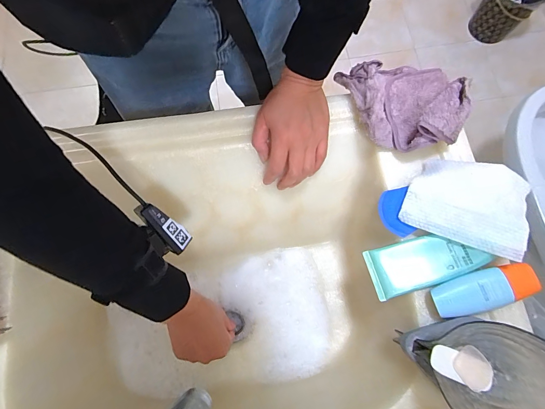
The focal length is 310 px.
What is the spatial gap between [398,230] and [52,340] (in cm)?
46.2

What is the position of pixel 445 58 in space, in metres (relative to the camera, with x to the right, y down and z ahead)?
(0.818, -0.688, 1.468)

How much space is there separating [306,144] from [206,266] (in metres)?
0.26

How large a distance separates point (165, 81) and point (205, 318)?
1.231 feet

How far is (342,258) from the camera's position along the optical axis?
19.88 inches

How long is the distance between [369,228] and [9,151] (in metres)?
0.40

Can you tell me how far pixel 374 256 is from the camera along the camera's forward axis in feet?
1.25

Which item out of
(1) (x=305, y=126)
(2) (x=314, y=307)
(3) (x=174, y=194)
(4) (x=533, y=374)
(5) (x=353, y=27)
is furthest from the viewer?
(2) (x=314, y=307)

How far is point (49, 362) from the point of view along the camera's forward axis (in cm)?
39.1

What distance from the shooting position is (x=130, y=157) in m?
0.41

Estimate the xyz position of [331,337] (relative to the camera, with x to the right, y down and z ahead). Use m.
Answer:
(0.091, 0.206, 0.482)

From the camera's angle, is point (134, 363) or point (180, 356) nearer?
point (180, 356)

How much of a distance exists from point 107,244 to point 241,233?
0.754ft

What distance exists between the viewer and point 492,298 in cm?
33.0

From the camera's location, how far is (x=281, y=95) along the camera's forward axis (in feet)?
1.25

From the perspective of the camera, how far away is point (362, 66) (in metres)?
0.42

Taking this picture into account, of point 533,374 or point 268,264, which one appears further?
point 268,264

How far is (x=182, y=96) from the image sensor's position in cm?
55.5

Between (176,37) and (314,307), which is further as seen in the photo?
(314,307)

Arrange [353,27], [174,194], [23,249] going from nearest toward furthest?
[23,249] → [353,27] → [174,194]

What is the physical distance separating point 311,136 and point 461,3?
1597 millimetres

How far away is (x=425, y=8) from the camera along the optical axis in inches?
60.52

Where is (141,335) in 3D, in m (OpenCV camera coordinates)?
(-0.200, 0.201, 0.477)
